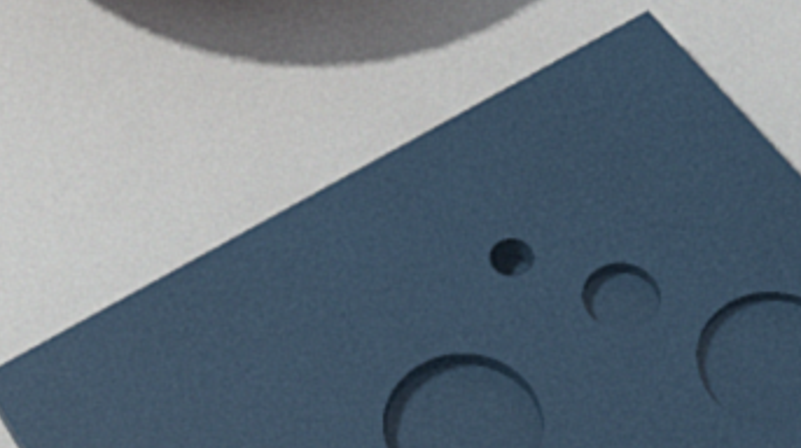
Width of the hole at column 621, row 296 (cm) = 1.6 centimeters
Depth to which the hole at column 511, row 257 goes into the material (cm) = 0.8 centimeters
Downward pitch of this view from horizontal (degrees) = 57°
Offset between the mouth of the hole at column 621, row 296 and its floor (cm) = 0.4 centimeters
